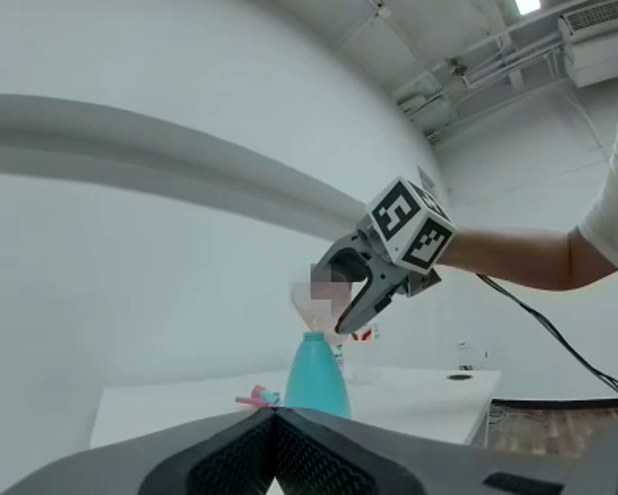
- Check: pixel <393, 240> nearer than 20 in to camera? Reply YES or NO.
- YES
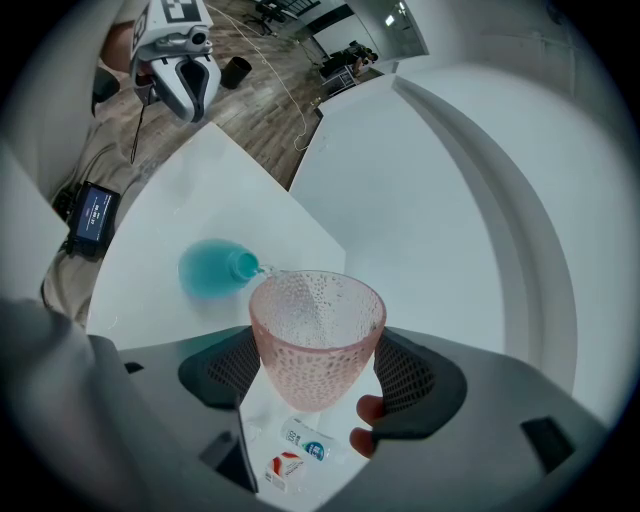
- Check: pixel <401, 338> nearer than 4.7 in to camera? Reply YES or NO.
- YES
